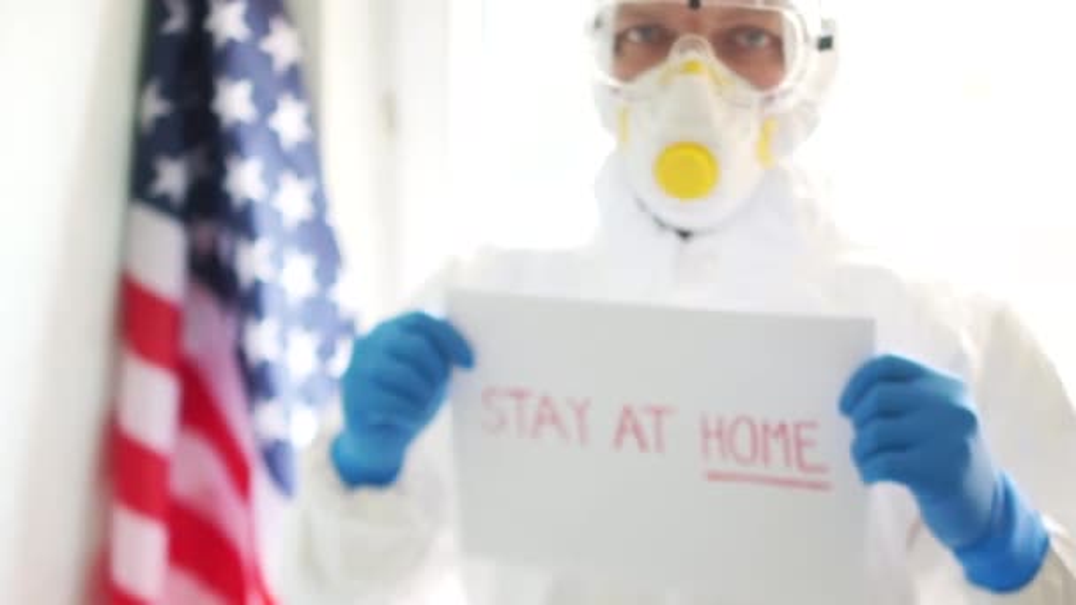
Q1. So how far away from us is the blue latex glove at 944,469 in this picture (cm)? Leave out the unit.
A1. 133.0

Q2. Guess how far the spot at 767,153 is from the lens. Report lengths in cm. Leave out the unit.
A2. 149.7

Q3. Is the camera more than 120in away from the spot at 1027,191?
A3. no

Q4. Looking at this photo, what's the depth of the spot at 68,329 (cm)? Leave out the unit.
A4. 171.1

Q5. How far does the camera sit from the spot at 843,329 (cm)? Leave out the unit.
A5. 135.8

